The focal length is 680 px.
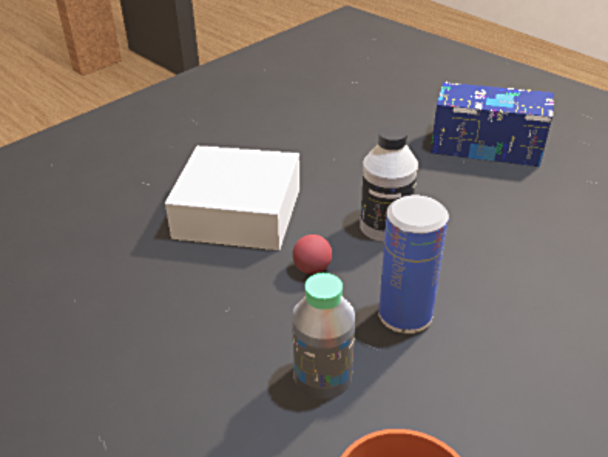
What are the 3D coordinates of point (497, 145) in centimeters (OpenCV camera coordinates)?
(24.6, -10.5, 90.3)

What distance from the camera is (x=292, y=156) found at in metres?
0.838

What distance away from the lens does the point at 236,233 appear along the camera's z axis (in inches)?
30.57

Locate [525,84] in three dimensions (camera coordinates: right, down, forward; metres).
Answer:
(0.336, -0.219, 1.085)

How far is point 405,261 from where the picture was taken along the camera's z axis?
2.030ft

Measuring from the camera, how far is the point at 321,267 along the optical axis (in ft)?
2.392

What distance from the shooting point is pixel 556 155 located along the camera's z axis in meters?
0.927

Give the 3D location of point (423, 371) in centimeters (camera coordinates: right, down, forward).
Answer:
(11.1, 13.3, 64.1)

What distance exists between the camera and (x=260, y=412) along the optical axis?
604mm

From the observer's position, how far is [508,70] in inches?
44.23

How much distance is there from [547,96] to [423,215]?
0.387 metres

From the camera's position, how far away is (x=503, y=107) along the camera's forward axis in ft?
2.889

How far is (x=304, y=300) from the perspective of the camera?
577mm
